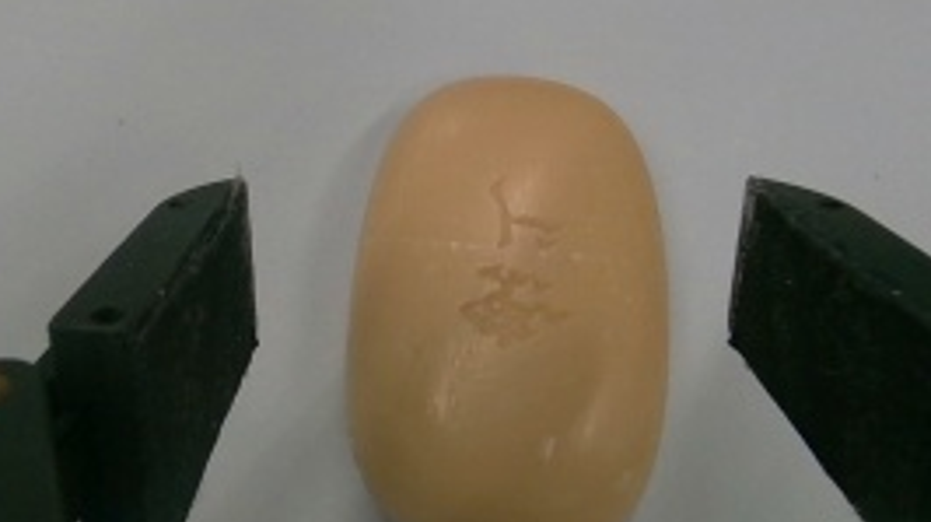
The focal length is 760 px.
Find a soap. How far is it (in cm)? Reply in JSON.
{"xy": [509, 320], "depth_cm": 13.0}
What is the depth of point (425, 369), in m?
0.129
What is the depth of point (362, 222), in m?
0.165
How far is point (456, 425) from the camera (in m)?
0.125
